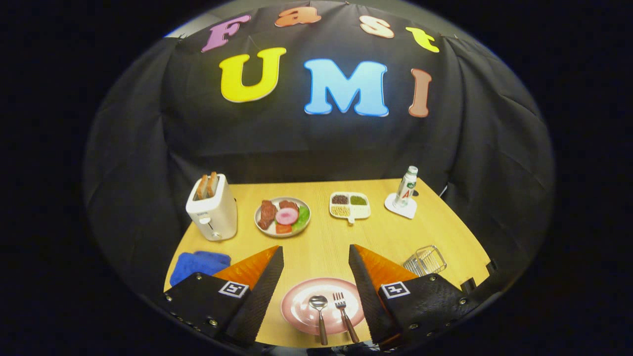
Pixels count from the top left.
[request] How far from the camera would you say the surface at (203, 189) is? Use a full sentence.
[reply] The surface at (203, 189) appears at a camera distance of 38.0 cm.
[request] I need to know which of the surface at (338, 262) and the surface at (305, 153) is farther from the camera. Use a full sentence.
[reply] Comparing the surface at (338, 262) with the surface at (305, 153), the object at greater depth is the surface at (305, 153).
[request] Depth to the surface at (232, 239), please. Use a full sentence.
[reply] The surface at (232, 239) lies at roughly 46.1 cm from the camera.
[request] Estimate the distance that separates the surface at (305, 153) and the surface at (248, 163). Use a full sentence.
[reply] As the crow flies, the surface at (305, 153) to the surface at (248, 163) is 27.2 cm.
